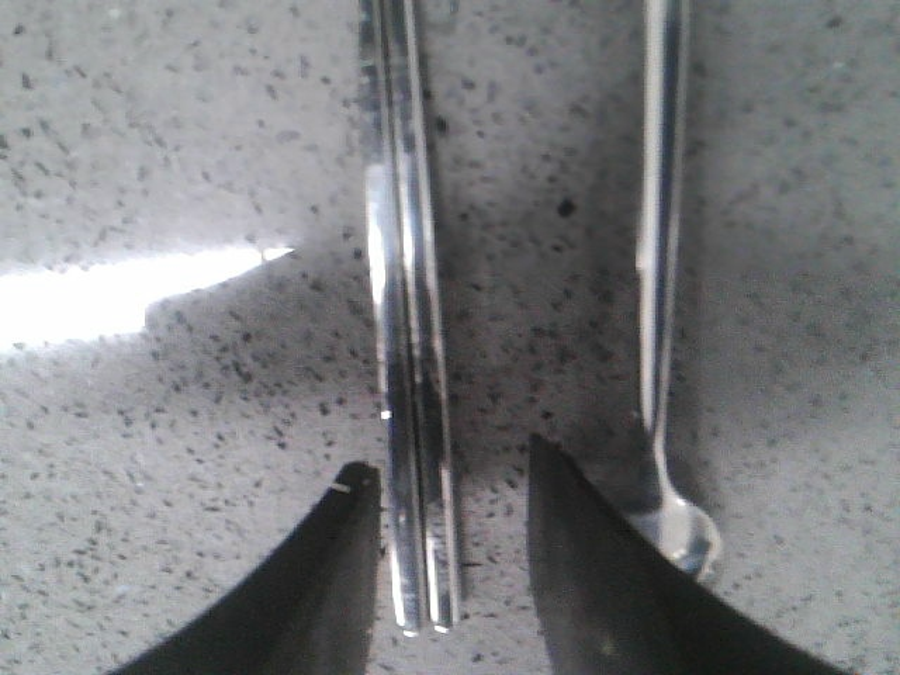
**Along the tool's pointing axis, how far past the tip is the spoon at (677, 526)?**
2.9 centimeters

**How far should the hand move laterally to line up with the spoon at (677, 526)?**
right 4.7 centimeters

